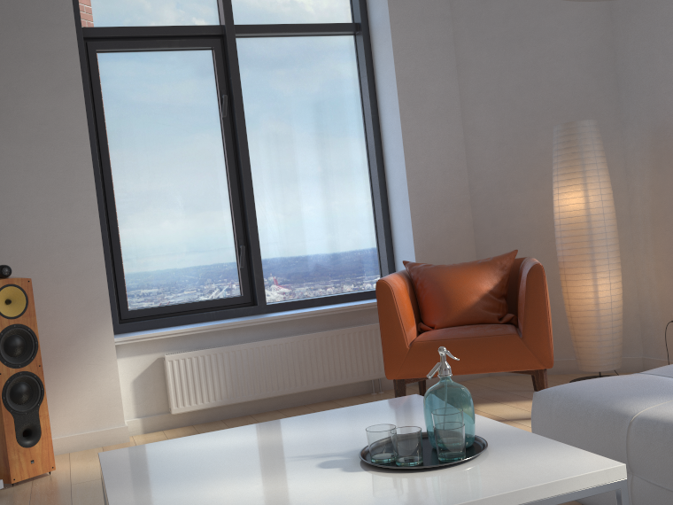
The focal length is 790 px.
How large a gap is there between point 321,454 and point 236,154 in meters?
3.40

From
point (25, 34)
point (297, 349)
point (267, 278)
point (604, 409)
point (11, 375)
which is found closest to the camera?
point (604, 409)

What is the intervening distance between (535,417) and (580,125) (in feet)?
7.56

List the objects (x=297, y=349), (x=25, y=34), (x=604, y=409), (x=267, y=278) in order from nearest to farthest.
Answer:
(x=604, y=409) < (x=25, y=34) < (x=297, y=349) < (x=267, y=278)

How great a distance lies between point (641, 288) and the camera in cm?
484

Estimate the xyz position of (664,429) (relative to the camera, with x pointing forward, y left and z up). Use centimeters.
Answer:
(217, -91, -49)

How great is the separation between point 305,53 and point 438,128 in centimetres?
106

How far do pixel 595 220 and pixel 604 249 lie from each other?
174mm

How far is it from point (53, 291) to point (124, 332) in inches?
23.5

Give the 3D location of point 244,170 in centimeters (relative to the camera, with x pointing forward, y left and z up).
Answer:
(514, 60, 53)

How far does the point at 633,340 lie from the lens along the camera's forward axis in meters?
4.90

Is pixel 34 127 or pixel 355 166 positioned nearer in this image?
pixel 34 127

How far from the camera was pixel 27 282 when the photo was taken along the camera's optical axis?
391cm

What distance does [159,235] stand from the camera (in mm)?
5071

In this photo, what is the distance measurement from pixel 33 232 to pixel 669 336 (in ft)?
12.2

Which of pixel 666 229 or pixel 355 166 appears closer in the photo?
pixel 666 229

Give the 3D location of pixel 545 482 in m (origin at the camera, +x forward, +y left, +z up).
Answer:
(1.68, -0.45, -0.49)

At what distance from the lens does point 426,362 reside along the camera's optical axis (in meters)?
4.08

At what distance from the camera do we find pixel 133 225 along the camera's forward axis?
5020mm

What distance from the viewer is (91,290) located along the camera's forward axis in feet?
14.7

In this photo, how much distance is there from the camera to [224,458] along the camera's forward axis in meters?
2.17

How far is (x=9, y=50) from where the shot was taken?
14.3 feet

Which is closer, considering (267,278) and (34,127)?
(34,127)
